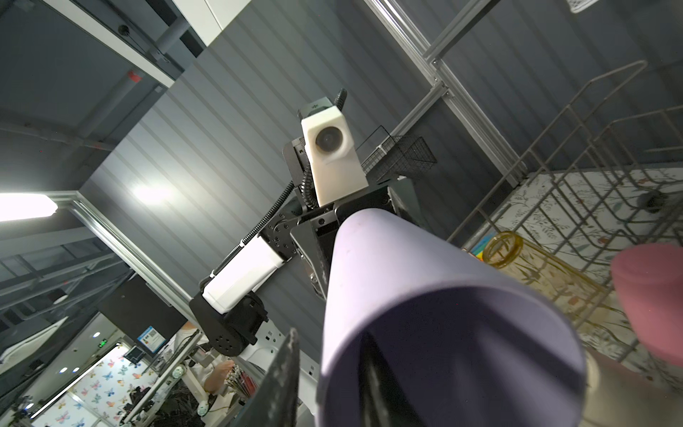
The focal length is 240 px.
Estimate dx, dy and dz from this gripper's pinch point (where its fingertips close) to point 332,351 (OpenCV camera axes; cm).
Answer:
(0.2, -1.3, -2.7)

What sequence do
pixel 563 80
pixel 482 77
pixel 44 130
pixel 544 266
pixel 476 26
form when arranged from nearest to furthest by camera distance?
pixel 544 266, pixel 563 80, pixel 476 26, pixel 482 77, pixel 44 130

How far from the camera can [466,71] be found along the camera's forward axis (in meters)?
0.685

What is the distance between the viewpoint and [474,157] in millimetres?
792

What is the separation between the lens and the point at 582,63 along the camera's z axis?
1.536ft

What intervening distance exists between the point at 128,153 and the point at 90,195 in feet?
0.527

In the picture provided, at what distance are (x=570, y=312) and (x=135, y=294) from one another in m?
1.067

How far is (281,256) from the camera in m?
0.340

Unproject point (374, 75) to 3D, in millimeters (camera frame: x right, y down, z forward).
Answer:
(142, -384, 740)

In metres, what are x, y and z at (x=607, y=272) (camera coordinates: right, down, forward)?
(0.469, 0.102, 0.403)

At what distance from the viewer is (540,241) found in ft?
1.778

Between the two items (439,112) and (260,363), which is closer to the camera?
(260,363)

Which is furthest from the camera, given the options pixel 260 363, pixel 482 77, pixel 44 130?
pixel 44 130

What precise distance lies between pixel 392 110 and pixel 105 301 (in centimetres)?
103.3

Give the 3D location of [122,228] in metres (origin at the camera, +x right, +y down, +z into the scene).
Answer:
(-0.614, 0.057, 0.712)

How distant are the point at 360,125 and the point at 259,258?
0.538 m

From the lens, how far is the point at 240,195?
736 mm

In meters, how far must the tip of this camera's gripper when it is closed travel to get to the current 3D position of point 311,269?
0.114

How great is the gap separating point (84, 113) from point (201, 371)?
238.6cm

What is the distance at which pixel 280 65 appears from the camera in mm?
713

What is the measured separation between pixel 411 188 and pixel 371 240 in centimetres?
10.8

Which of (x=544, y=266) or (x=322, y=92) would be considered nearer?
(x=544, y=266)

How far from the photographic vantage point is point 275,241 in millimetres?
331

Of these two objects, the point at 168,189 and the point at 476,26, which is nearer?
the point at 476,26

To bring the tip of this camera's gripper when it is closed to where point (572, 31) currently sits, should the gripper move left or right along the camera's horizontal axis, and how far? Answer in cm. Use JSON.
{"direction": "right", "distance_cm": 45.5}

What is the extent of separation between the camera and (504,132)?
2.415ft

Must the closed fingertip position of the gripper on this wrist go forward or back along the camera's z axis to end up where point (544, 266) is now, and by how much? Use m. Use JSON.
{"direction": "forward", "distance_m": 0.238}
